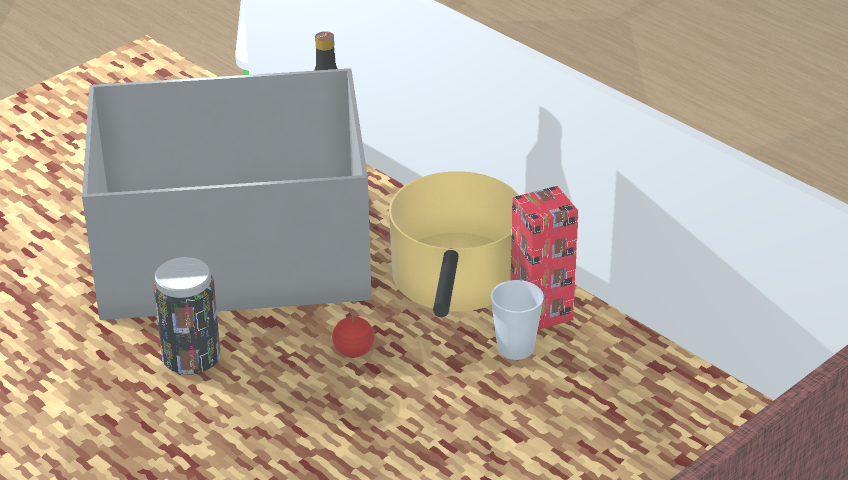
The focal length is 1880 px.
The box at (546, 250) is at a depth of 2.64 metres.
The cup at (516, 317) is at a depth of 2.61 metres.
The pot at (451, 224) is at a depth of 2.90 metres.
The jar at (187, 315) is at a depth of 2.58 metres.
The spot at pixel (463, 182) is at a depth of 2.86 metres.
